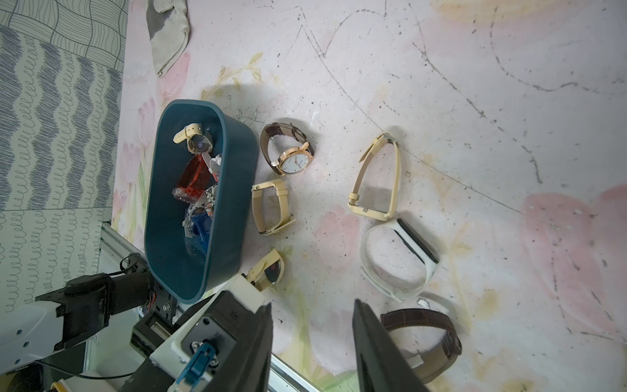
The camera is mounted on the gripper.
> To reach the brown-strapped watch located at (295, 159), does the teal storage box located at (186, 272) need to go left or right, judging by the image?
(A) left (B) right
(B) right
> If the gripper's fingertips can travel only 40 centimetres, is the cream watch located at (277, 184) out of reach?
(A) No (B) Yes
(A) No
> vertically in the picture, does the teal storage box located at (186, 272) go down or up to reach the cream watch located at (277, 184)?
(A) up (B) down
(A) up
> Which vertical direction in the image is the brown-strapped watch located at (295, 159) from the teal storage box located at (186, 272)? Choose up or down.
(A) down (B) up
(B) up
